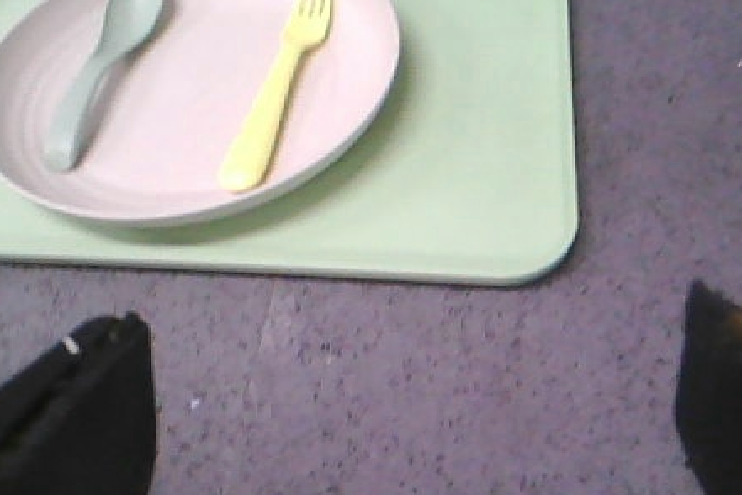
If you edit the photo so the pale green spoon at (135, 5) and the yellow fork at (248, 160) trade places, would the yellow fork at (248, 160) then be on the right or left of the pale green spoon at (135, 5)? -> Left.
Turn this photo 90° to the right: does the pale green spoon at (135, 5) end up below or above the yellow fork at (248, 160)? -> Above.
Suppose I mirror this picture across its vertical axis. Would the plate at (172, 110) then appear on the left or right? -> Right.
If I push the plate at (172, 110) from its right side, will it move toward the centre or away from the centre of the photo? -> Away from the centre.
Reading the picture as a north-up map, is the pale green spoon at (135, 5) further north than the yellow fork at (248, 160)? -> Yes.
